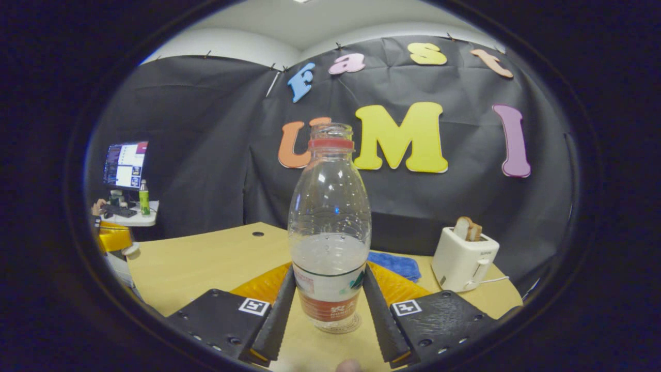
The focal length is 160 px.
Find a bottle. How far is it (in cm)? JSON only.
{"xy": [329, 222], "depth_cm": 9.5}
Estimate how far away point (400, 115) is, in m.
0.549
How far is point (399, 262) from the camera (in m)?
0.476
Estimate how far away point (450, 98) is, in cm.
42.5
